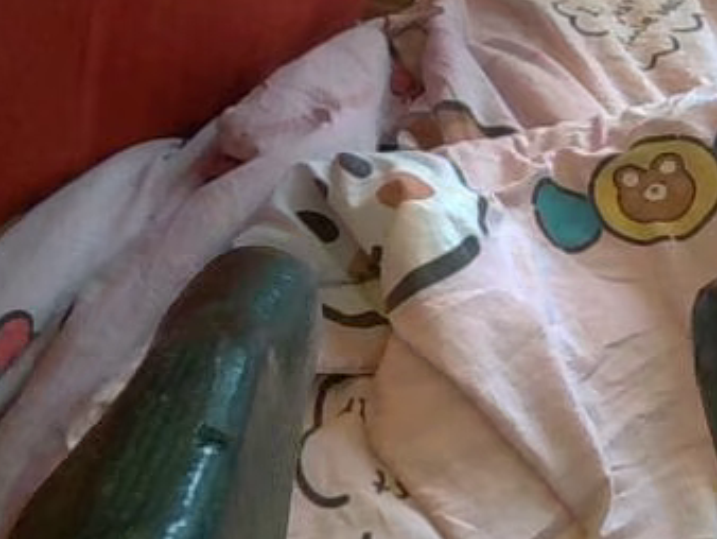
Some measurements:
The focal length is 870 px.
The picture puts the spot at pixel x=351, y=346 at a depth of 17.1 in.
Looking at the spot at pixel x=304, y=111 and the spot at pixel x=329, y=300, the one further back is the spot at pixel x=304, y=111.
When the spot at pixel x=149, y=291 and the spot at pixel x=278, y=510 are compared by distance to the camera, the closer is the spot at pixel x=278, y=510.
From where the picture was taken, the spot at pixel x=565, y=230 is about 19.6 in away.
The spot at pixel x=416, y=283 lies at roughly 15.9 in from the camera.
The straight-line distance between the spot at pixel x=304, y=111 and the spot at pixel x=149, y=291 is 6.4 in.
